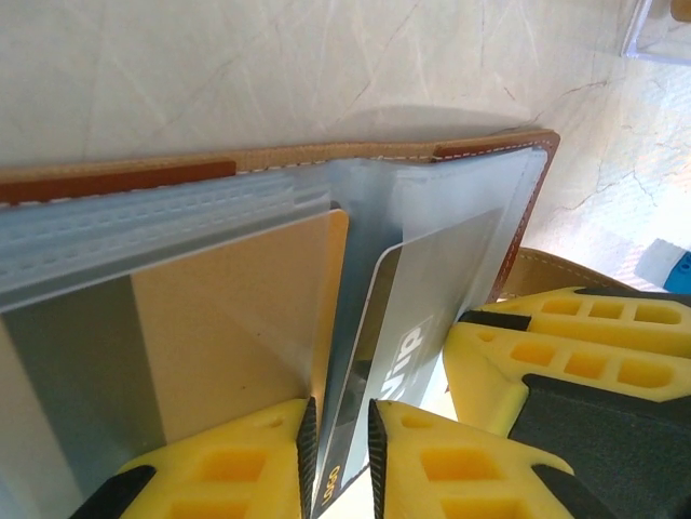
[INFO] front-most of pixel (636, 302), pixel (571, 464): pixel (571, 464)
[INFO] camera depth of pixel (329, 164): 0.072 metres
[INFO] pixel (428, 185)/pixel (418, 382) closer to camera: pixel (428, 185)
[INFO] pixel (379, 213) distance from lens: 0.076 metres
[INFO] depth at pixel (668, 421): 0.078 metres
[INFO] Euclidean distance pixel (571, 464) to pixel (379, 213): 0.071 metres
